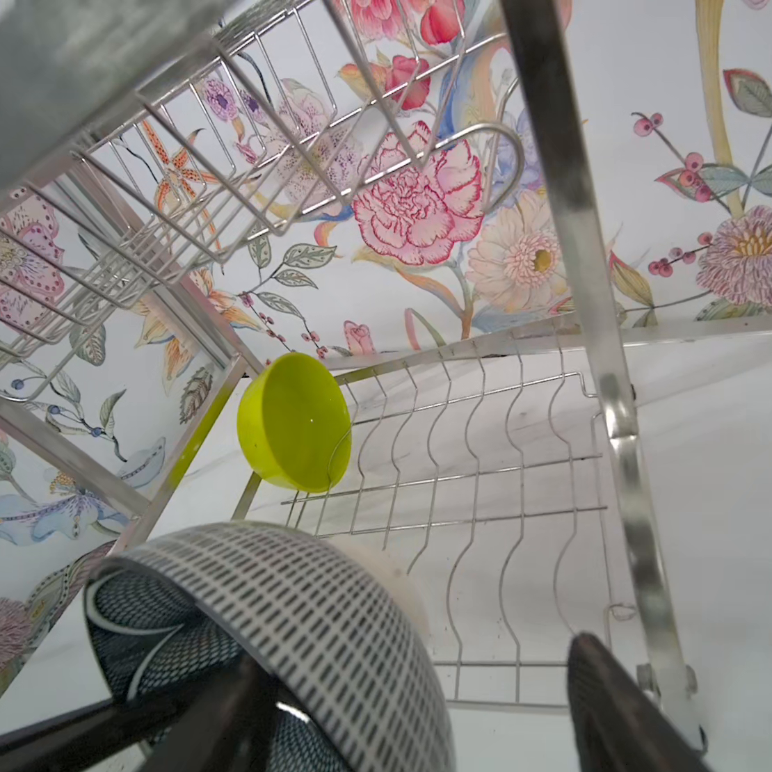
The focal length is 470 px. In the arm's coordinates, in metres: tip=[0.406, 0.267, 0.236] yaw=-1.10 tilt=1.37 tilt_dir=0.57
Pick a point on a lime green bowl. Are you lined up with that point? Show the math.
Lime green bowl: pixel (293, 421)
Where the gripper would land if lowered vertically: (432, 681)
Error right in the image ≈ -0.170 m
Error up in the image ≈ 0.259 m
Image right, in the arm's axes = (cos(yaw), sin(yaw)) = (cos(-1.10), sin(-1.10)) = (0.454, -0.891)
Image up, in the arm's axes = (-sin(yaw), cos(yaw)) = (0.891, 0.454)
Move = error right × image right + error up × image up = -0.170 × (0.454, -0.891) + 0.259 × (0.891, 0.454) = (0.154, 0.269) m
Target = tip + move = (0.406, 0.267) + (0.154, 0.269) = (0.560, 0.536) m
Length of the move = √(0.154² + 0.269²) = 0.310 m
Lined up (within 0.02 m)? 0.310 ≥ 0.02, so no
